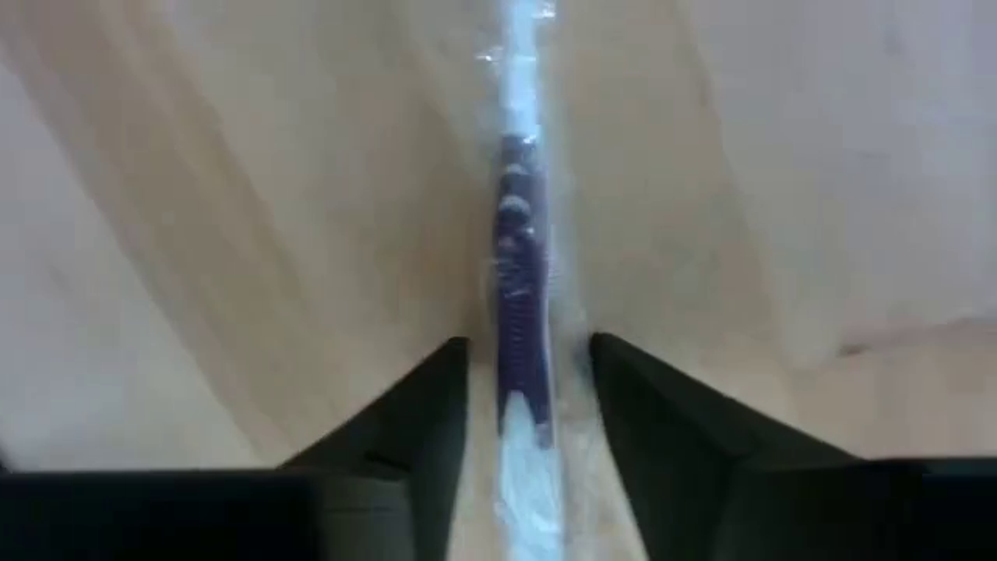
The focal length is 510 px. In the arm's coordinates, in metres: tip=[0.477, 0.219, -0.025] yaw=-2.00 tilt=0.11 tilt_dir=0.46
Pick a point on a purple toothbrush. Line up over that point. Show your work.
Purple toothbrush: at (517, 267)
Going straight down, the gripper lands at: (545, 362)
Error right in the picture ≈ -0.005 m
Error up in the picture ≈ 0.023 m
Picture right, in the arm's axes = (cos(yaw), sin(yaw)) = (cos(-2.00), sin(-2.00)) = (-0.416, -0.909)
Picture up, in the arm's axes = (-sin(yaw), cos(yaw)) = (0.909, -0.416)
Move = error right × picture right + error up × picture up = -0.005 × (-0.416, -0.909) + 0.023 × (0.909, -0.416) = (0.023, -0.005) m
Target = tip + move = (0.477, 0.219) + (0.023, -0.005) = (0.500, 0.214) m
Distance to move = √(0.023² + (-0.005)²) = 0.024 m
Lined up before the move (within 0.02 m)? 0.024 ≥ 0.02, so no
